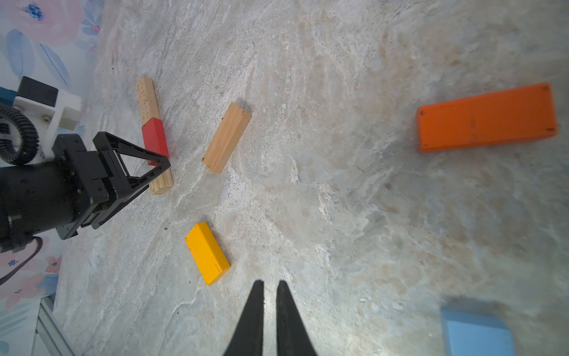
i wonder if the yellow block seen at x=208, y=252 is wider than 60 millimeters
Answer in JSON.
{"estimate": false}
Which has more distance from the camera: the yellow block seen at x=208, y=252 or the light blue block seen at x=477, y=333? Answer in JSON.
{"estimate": "yellow block"}
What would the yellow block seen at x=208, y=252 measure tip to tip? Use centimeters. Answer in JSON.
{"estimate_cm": 6.3}
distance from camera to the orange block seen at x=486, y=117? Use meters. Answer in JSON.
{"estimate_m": 0.127}
